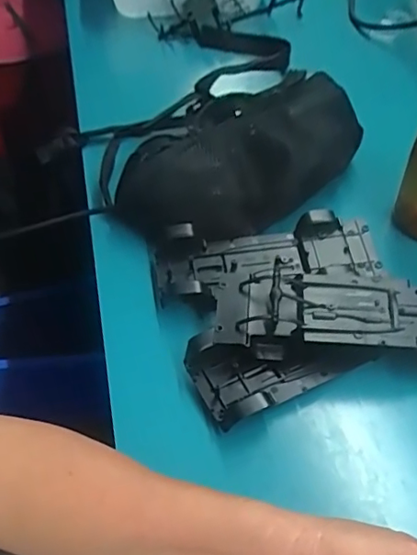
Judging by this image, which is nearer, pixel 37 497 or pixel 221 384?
pixel 37 497

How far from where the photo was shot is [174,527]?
27.3cm

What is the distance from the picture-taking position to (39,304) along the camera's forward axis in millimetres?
1055

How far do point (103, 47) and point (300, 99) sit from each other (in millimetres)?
398

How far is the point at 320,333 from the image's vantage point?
0.409m

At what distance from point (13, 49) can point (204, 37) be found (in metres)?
0.807

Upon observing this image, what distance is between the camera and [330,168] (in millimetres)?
567

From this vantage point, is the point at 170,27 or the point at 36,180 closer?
the point at 170,27

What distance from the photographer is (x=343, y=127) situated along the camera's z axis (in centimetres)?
56.6

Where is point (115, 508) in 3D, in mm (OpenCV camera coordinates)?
(-53, 131, 283)

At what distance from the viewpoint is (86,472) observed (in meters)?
0.297

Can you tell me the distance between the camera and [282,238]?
0.522 meters

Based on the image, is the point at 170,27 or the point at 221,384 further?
the point at 170,27

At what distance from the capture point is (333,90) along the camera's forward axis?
2.117ft

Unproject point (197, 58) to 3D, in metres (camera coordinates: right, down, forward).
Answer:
(-0.013, -0.280, 0.838)

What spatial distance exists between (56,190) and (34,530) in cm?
82.6

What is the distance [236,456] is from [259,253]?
199 mm

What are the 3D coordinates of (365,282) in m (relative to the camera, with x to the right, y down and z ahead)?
(0.127, 0.009, 0.446)

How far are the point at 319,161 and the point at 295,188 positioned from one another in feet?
0.113

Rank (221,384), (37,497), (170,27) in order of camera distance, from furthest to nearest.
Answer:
(170,27) → (221,384) → (37,497)

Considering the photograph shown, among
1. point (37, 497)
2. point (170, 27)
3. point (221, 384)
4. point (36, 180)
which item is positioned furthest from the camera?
point (36, 180)

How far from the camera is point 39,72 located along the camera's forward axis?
1.384m

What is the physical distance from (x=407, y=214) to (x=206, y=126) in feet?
0.696
